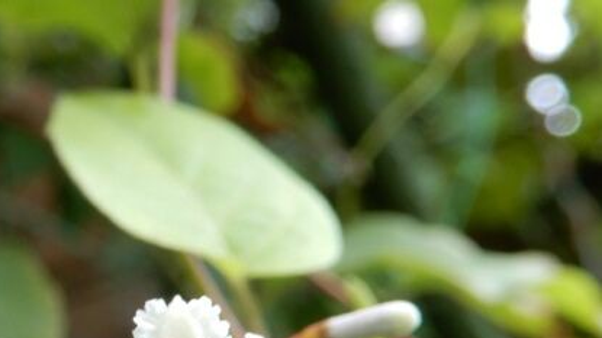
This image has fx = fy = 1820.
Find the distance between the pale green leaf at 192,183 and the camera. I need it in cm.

About 12.1 centimeters.

